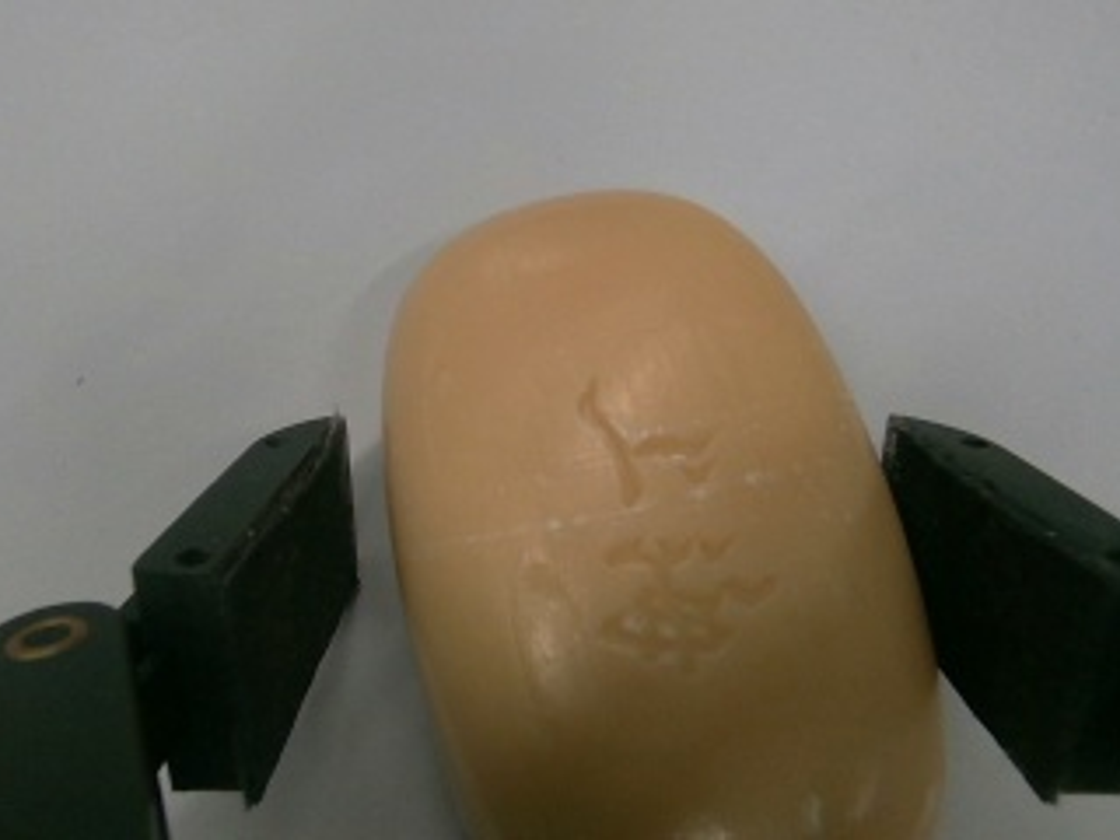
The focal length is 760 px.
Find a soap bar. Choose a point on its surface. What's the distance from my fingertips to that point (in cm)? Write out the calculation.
Where the fingertips would meet: at (601, 463), depth ≈ 11.2 cm
Soap bar: at (663, 603), depth ≈ 6.6 cm
Forward = object depth - fingertip depth = 6.6 - 11.2 = -4.6 cm
Right of the fingertips ≈ 0.1 cm
Down from the fingertips ≈ 1.0 cm
Distance = √(forward² + right² + down²) = √((-4.6)² + 0.1² + 1.0²) = 4.7 cm
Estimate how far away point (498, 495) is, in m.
0.07
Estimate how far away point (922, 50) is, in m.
0.13
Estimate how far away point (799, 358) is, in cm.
7.8
